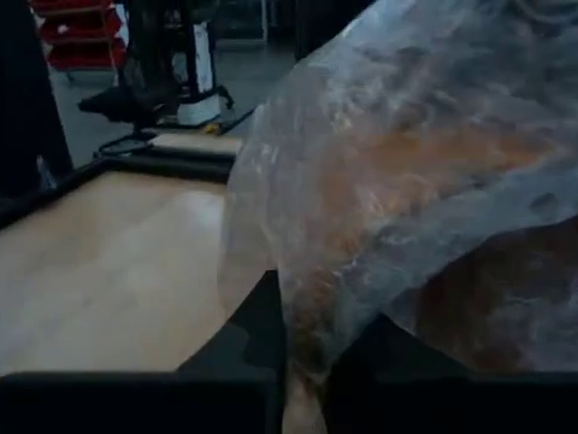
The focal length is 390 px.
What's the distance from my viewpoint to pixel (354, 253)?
2.8 inches
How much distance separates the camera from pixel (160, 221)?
19.2 inches
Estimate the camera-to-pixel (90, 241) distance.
17.7 inches
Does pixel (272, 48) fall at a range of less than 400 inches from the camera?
yes
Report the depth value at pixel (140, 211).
20.2 inches
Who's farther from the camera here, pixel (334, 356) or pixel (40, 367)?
pixel (40, 367)
